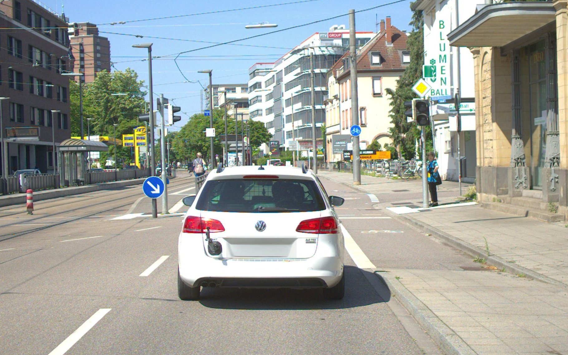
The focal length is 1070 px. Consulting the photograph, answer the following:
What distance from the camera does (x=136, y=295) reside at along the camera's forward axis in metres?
12.0

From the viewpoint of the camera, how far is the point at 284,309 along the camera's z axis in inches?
424

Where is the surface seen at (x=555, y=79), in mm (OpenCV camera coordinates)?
(6267, -2240, 24659)

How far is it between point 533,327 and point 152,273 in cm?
643

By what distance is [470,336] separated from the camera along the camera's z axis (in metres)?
8.73

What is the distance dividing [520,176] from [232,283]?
1734 cm

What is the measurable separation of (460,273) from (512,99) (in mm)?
14597

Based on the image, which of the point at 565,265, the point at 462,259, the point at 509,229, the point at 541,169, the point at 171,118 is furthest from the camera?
the point at 171,118

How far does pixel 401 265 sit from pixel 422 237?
5325 millimetres

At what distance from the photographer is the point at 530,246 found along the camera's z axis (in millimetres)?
17177

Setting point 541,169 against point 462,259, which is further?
point 541,169

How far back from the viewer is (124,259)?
642 inches

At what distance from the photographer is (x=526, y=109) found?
26140 mm

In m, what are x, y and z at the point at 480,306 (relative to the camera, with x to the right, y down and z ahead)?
(1.90, 1.25, 10.38)

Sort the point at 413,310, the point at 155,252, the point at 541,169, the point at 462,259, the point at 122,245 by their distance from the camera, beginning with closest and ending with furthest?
the point at 413,310, the point at 462,259, the point at 155,252, the point at 122,245, the point at 541,169

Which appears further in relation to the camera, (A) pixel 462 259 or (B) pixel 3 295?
(A) pixel 462 259

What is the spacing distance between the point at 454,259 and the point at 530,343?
8.08 metres

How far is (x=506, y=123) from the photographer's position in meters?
28.2

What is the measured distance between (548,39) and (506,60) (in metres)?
4.30

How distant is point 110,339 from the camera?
8.98 m

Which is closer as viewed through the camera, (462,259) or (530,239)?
(462,259)

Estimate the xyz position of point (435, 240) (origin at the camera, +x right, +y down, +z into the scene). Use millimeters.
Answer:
(2794, 1162, 19691)

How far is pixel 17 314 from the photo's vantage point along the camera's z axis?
35.1ft
